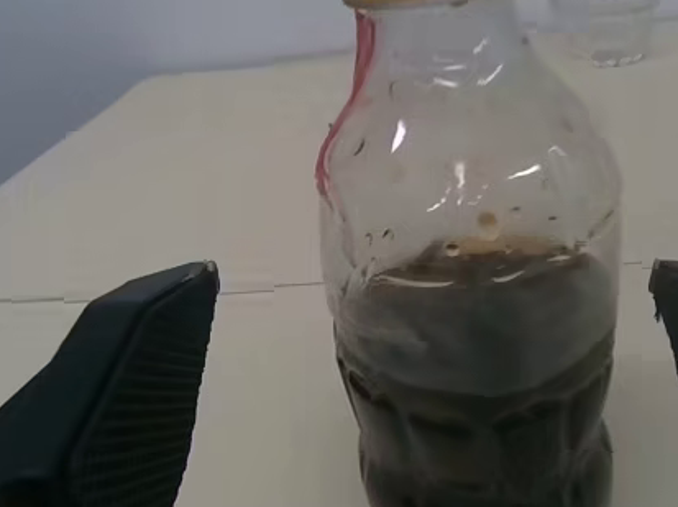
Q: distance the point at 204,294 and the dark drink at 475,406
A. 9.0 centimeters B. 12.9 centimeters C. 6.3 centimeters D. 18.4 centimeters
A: C
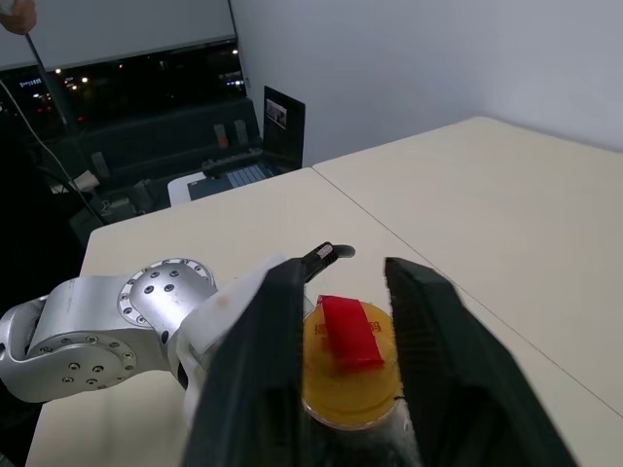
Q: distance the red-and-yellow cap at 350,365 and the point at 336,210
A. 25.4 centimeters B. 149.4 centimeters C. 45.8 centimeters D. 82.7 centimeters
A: C
